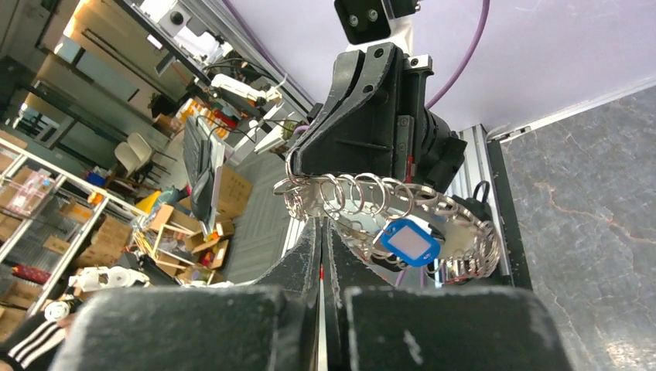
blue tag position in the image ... column 408, row 241
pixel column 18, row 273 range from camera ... 267.3 cm
